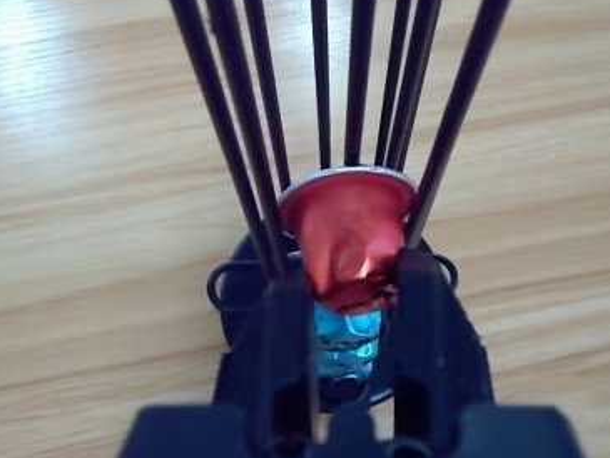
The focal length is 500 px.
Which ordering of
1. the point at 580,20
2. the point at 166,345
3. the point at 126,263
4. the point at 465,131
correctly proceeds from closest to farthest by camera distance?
the point at 166,345 → the point at 126,263 → the point at 465,131 → the point at 580,20

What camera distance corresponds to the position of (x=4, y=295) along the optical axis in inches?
10.19

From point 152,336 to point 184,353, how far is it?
1.8 centimetres

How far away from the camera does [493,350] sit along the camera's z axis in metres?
0.230

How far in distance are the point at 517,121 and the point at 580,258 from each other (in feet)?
0.290

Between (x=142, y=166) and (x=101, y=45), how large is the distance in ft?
0.294

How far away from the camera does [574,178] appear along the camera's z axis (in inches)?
10.55

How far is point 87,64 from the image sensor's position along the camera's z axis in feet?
1.046

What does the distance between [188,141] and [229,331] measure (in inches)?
4.56

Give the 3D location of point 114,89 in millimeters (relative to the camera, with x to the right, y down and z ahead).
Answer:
(-108, -79, 310)

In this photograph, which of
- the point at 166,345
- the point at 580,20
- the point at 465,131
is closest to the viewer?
the point at 166,345

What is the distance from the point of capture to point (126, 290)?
0.839ft

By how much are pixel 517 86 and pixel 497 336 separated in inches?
6.09

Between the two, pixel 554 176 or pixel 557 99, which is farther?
pixel 557 99

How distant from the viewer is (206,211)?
0.272 metres

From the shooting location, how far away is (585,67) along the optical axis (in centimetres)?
30.0

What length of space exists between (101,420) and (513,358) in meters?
0.196

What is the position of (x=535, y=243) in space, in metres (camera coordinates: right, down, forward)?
(0.121, 0.007, 0.253)

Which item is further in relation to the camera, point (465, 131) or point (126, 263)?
point (465, 131)

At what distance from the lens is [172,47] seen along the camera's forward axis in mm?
321

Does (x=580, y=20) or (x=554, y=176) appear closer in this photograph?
(x=554, y=176)

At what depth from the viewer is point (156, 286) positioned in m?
0.256

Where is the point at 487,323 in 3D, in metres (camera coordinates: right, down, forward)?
(0.090, 0.046, 0.236)
